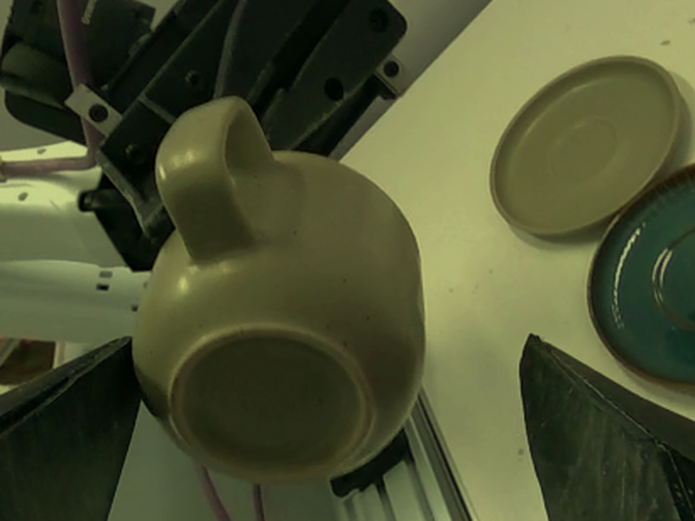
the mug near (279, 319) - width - 56 mm
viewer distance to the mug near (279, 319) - 119 mm
